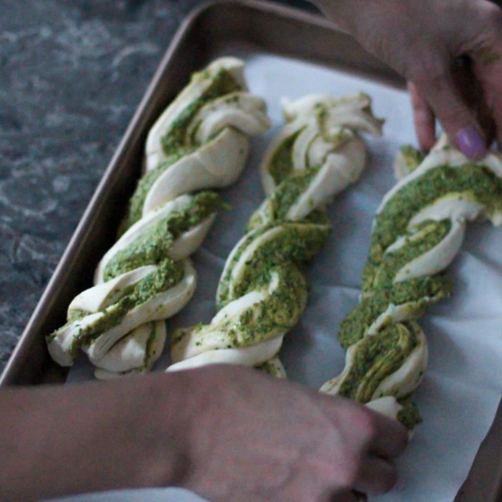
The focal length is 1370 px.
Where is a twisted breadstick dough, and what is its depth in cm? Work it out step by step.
Pixel: (165, 225)
Opposite edges: (95, 375), (240, 63)
Span in pixels = sqrt((240 - 95)^2 + (375 - 63)^2) = 344 px
Real span: about 19.5 cm
Depth = focal length * real span / span in pixels = 1370 * 19.5 / 344 = 77.7 cm
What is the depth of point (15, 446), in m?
0.584
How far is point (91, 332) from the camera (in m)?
0.727
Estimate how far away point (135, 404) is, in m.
0.600
